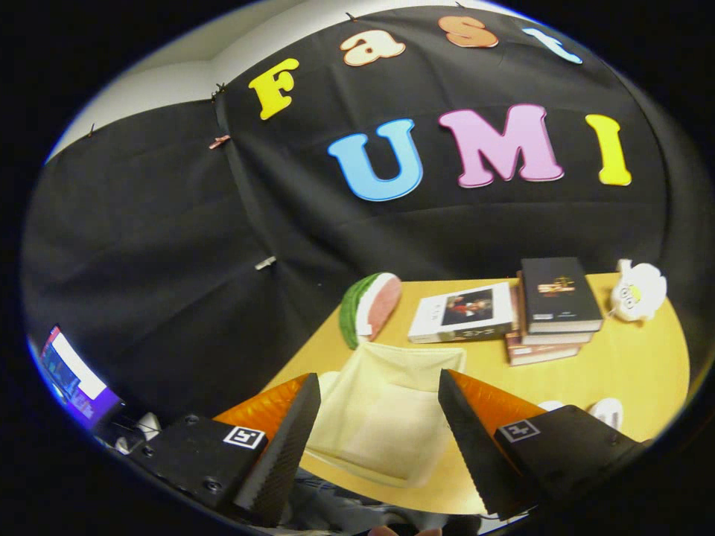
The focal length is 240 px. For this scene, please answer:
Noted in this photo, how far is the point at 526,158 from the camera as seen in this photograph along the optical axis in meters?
0.546

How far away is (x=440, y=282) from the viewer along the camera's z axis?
85.0cm

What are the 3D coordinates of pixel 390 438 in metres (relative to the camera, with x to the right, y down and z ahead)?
(0.055, 0.377, 0.358)

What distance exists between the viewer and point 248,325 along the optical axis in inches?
40.23

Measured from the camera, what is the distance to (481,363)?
46.4 centimetres

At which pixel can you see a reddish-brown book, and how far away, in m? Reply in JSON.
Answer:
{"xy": [541, 350], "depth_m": 0.379}

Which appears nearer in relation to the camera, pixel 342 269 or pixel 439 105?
pixel 439 105

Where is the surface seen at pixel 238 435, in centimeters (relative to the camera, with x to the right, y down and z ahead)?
(-4.7, 7.0, 6.1)

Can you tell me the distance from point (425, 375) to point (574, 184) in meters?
0.799

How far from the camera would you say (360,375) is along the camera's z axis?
0.424 metres

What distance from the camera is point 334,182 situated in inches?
34.94

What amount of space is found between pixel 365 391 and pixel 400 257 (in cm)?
63.3

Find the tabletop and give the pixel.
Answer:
(632, 357)

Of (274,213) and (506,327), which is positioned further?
(274,213)

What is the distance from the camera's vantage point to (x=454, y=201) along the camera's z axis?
2.435ft

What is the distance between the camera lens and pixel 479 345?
1.684ft

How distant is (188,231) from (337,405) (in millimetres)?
982

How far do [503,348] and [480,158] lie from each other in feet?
2.072

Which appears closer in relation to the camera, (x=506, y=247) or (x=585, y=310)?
(x=585, y=310)
